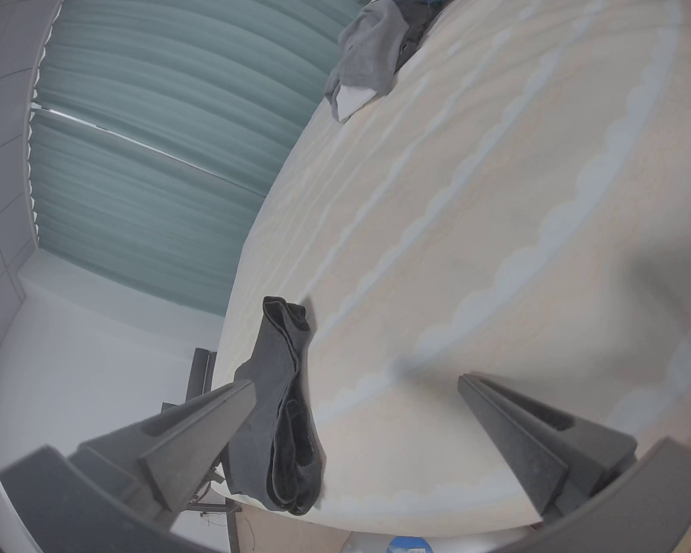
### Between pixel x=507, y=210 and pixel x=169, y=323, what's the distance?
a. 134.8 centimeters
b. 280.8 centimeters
b

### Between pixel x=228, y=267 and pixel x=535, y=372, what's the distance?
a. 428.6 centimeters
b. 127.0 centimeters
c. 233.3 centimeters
c

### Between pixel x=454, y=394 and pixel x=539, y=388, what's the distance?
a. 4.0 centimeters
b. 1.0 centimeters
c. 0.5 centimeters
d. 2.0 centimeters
a

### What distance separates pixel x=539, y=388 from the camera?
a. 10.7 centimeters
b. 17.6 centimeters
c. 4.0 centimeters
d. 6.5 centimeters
d

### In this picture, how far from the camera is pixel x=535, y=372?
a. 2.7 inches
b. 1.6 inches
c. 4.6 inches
a

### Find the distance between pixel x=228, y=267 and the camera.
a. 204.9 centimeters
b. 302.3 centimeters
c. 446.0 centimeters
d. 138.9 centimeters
a

